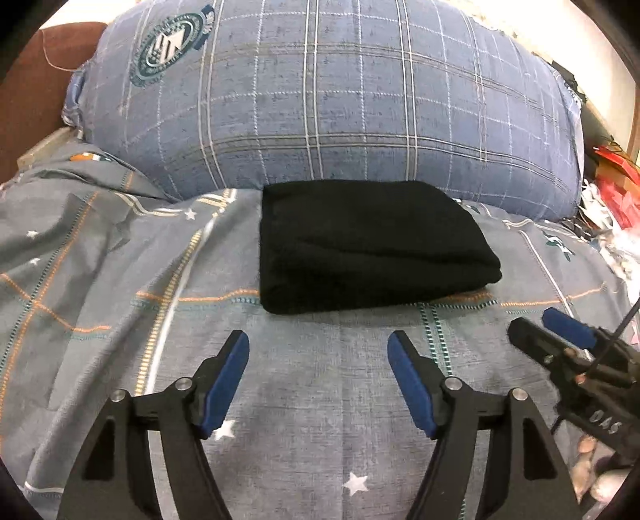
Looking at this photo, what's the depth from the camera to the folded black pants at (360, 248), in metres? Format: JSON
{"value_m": 0.160}

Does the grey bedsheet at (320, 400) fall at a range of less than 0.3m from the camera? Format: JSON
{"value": true}

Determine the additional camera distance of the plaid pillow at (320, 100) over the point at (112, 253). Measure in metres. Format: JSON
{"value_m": 0.057}

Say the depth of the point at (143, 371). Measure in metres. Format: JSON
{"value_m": 0.142}

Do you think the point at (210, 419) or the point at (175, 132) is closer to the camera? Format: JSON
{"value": "point at (210, 419)"}

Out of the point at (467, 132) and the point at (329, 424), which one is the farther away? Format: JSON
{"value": "point at (467, 132)"}

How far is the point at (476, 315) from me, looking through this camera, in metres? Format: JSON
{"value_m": 0.187}

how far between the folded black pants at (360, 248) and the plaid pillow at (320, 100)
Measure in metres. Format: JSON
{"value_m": 0.266}

